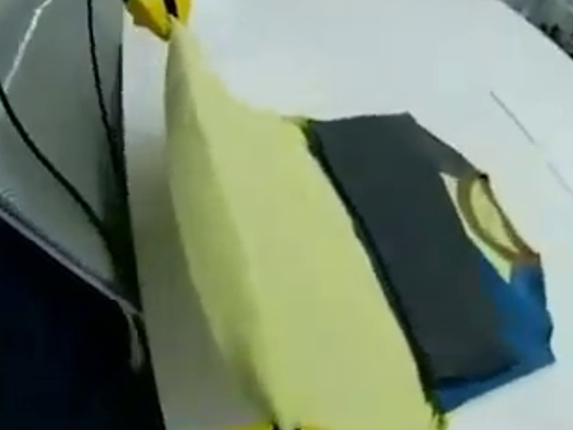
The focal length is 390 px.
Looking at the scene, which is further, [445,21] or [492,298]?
[445,21]

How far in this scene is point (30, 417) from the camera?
0.203 meters

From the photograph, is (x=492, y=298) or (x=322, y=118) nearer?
(x=492, y=298)

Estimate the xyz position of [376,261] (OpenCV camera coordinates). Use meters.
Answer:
(0.076, 0.039, 0.325)

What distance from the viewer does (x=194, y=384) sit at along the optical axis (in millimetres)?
251

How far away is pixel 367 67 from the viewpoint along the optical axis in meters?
0.522

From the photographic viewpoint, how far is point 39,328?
21.4 centimetres

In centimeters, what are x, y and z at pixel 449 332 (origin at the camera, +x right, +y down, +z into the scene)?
(13.3, 9.4, 29.1)

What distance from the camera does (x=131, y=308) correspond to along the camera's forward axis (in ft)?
0.929

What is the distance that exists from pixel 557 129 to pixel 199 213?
64.9cm

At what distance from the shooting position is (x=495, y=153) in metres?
0.452

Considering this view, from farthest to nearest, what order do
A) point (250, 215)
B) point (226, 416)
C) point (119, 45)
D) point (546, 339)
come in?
point (119, 45) > point (546, 339) > point (226, 416) > point (250, 215)

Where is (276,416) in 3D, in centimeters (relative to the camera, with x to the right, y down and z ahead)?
(-0.3, 6.3, 11.2)

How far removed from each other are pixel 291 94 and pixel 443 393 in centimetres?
36.0

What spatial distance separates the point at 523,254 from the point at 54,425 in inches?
17.87

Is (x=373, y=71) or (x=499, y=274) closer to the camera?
(x=499, y=274)

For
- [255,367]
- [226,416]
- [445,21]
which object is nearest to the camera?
[255,367]

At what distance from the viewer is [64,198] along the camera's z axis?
0.250 meters

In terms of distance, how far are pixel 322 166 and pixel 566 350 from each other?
1.017 ft

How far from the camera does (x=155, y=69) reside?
1.508 ft

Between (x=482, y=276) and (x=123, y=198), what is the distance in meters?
0.350

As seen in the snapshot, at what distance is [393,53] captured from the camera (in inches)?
22.47

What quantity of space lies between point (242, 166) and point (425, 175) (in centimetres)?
27.6
